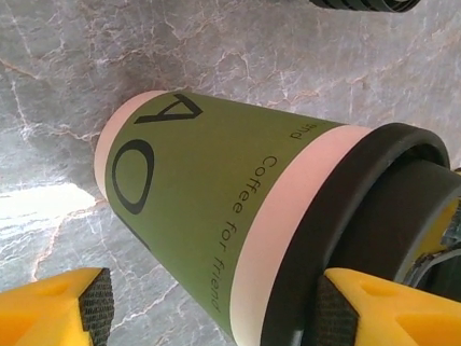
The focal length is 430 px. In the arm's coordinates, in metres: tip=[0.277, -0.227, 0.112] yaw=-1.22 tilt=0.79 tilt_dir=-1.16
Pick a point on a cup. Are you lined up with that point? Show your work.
Cup: at (248, 198)
Going straight down, the gripper lands at: (26, 150)
Error right in the image ≈ 0.021 m
Error up in the image ≈ 0.009 m (as if seen from straight overhead; perspective puts the point's pixel below the landing spot)
Image right, in the arm's axes = (cos(yaw), sin(yaw)) = (cos(-1.22), sin(-1.22)) = (0.344, -0.939)
Image up, in the arm's axes = (-sin(yaw), cos(yaw)) = (0.939, 0.344)
Move = error right × image right + error up × image up = 0.021 × (0.344, -0.939) + 0.009 × (0.939, 0.344) = (0.016, -0.017) m
New position = tip + move = (0.277, -0.227) + (0.016, -0.017) = (0.293, -0.244) m
Length of the move = √(0.016² + (-0.017)²) = 0.023 m
Lined up (within 0.02 m)? 0.023 ≥ 0.02, so no
